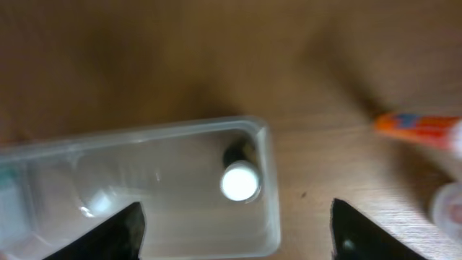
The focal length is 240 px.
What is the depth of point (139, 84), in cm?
33.2
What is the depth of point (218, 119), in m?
0.32
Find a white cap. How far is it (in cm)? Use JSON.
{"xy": [240, 183], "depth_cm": 20.1}
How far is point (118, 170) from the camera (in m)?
0.35
